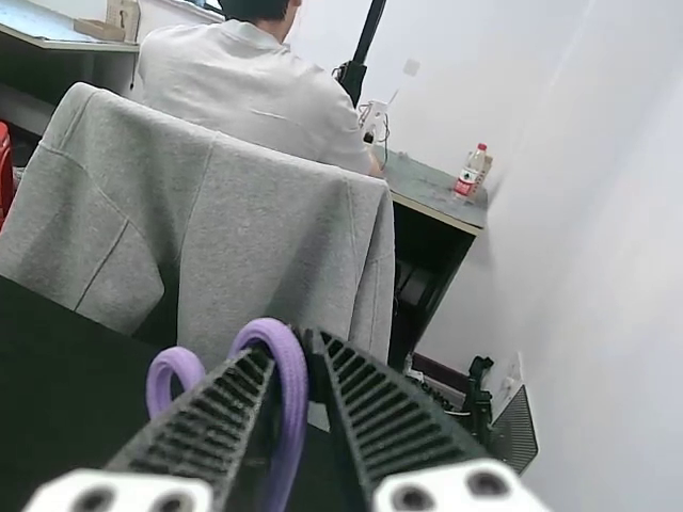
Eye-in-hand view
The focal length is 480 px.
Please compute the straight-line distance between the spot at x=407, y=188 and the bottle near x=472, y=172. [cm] around 29.9cm
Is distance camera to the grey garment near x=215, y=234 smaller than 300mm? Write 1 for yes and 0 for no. 0
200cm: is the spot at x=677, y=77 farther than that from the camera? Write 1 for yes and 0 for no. 0
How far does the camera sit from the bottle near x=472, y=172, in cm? around 183.1cm
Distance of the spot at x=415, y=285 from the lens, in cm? around 203.7cm
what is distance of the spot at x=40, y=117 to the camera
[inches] around 89.7in
